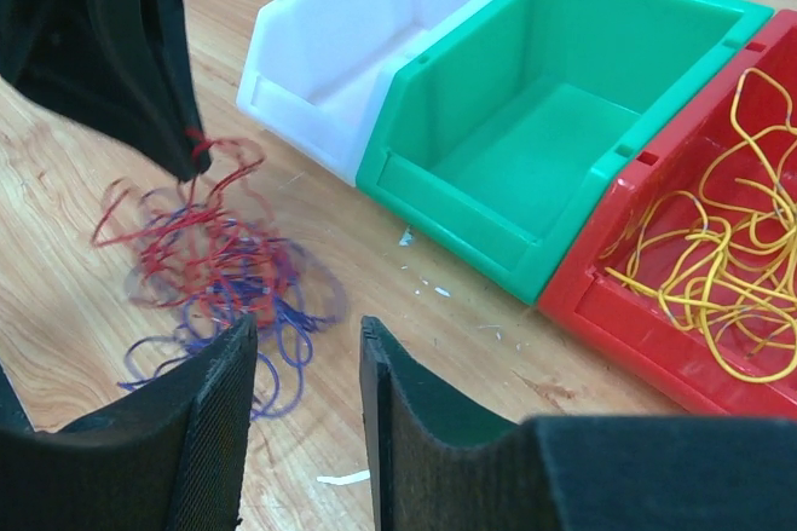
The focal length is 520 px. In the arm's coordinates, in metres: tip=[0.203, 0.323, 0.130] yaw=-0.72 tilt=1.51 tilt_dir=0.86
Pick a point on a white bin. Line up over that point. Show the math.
White bin: at (344, 29)
Spot straight below the gripper: (362, 455)
Gap right in the image ~ 0.004 m
Gap up in the image ~ 0.292 m
Image right, in the arm's axes = (cos(yaw), sin(yaw)) = (cos(-0.72), sin(-0.72)) = (0.752, -0.659)
Image up, in the arm's axes = (-sin(yaw), cos(yaw)) = (0.659, 0.752)
Move = gap right * image right + gap up * image up = 0.004 * (0.752, -0.659) + 0.292 * (0.659, 0.752) = (0.195, 0.217) m
Target = tip + move = (0.203, 0.323) + (0.195, 0.217) = (0.398, 0.540) m
Length of the move = sqrt(0.195**2 + 0.217**2) = 0.292 m
Lined up before the move (within 0.02 m)? 0.292 >= 0.02, so no
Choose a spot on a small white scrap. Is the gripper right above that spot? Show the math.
Small white scrap: at (336, 483)
Spot straight below the gripper: (362, 455)
Gap right in the image ~ -0.013 m
Gap up in the image ~ -0.011 m
Image right, in the arm's axes = (cos(yaw), sin(yaw)) = (cos(-0.72), sin(-0.72)) = (0.752, -0.659)
Image up, in the arm's axes = (-sin(yaw), cos(yaw)) = (0.659, 0.752)
Move = gap right * image right + gap up * image up = -0.013 * (0.752, -0.659) + (-0.011) * (0.659, 0.752) = (-0.017, 0.000) m
Target = tip + move = (0.203, 0.323) + (-0.017, 0.000) = (0.186, 0.323) m
Length of the move = sqrt((-0.017)**2 + 0.000**2) = 0.017 m
Lined up (within 0.02 m)? 0.017 < 0.02, so yes
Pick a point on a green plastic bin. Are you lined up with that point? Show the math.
Green plastic bin: at (525, 108)
Spot straight below the gripper: (362, 455)
Gap right in the image ~ 0.121 m
Gap up in the image ~ 0.217 m
Image right, in the arm's axes = (cos(yaw), sin(yaw)) = (cos(-0.72), sin(-0.72)) = (0.752, -0.659)
Image up, in the arm's axes = (-sin(yaw), cos(yaw)) = (0.659, 0.752)
Move = gap right * image right + gap up * image up = 0.121 * (0.752, -0.659) + 0.217 * (0.659, 0.752) = (0.234, 0.083) m
Target = tip + move = (0.203, 0.323) + (0.234, 0.083) = (0.437, 0.406) m
Length of the move = sqrt(0.234**2 + 0.083**2) = 0.248 m
Lined up (within 0.02 m)? 0.248 >= 0.02, so no
